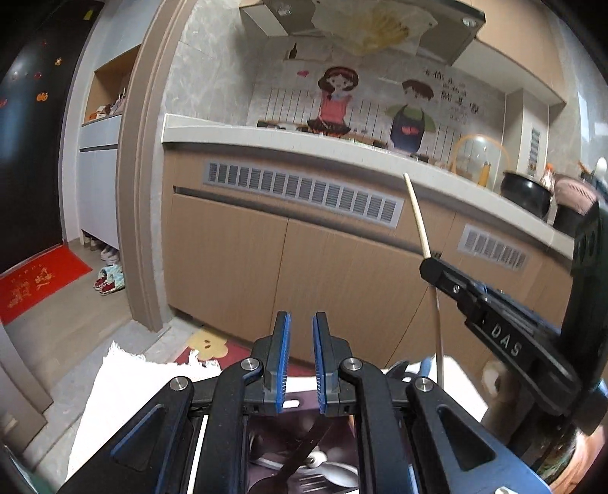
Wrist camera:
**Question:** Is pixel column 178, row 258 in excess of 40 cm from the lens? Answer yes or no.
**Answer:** yes

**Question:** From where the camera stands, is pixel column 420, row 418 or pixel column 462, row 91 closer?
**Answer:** pixel column 420, row 418

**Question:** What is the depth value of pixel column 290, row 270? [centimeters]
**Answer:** 70.6

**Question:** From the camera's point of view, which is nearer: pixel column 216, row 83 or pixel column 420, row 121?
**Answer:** pixel column 216, row 83

